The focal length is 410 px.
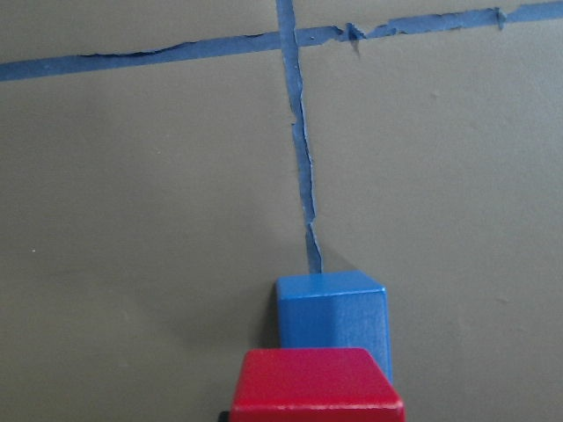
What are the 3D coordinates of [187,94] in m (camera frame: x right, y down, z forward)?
(-0.053, -0.067, 0.230)

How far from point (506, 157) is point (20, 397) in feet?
1.02

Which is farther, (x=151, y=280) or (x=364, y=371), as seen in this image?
(x=151, y=280)

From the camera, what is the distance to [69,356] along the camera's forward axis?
0.23 meters

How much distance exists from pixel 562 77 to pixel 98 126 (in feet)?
0.89

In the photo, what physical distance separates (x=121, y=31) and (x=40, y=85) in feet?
0.18

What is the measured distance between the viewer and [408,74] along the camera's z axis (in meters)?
0.24

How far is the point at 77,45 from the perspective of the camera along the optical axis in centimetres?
22.7

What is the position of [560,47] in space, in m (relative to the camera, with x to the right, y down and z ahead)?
(0.166, -0.099, 0.242)

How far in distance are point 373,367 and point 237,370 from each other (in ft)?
0.37

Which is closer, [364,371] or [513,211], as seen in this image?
[364,371]

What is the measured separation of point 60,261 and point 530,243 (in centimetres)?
27.2

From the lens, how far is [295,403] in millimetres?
120

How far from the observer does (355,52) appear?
23.5cm

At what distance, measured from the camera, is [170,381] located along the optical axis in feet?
0.76

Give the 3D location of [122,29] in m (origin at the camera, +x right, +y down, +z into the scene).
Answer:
(-0.089, -0.103, 0.228)

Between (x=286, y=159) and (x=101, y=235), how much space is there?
0.11 metres

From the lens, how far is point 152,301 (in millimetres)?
231

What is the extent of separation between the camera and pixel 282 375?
0.14 metres

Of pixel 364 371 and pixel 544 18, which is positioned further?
pixel 544 18

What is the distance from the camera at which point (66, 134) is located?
22.7cm
